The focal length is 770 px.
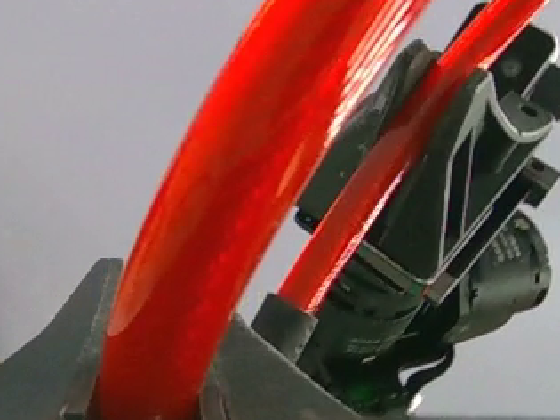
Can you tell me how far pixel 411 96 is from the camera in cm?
23.8

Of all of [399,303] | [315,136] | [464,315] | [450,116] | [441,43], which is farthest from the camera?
[441,43]

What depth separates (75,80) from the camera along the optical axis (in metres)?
0.856

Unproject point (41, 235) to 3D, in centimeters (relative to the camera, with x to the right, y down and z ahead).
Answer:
(-28.0, 3.0, 86.8)

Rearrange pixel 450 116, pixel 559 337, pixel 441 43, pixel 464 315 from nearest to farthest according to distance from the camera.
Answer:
1. pixel 450 116
2. pixel 464 315
3. pixel 441 43
4. pixel 559 337

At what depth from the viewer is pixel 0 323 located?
0.872 metres

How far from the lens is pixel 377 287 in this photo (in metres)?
0.327

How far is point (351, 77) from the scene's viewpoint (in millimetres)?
76

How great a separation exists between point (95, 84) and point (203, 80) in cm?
12.5

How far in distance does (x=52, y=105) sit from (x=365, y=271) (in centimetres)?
64.1

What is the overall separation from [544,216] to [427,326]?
20.62 inches

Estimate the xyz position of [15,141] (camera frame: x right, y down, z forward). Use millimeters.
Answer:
(-310, -80, 857)

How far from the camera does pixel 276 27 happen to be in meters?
0.074

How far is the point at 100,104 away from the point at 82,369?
0.806 m

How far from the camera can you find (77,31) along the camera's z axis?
0.852m

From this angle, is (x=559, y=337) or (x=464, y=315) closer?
(x=464, y=315)

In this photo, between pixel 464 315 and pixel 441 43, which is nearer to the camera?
pixel 464 315

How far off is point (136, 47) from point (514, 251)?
22.86 inches

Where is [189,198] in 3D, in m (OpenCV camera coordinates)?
(-0.010, -0.001, 0.080)

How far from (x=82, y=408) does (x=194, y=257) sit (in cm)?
2.0

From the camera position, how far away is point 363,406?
398mm

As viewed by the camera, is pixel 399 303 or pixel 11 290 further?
pixel 11 290

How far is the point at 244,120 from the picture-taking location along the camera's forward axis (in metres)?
0.076
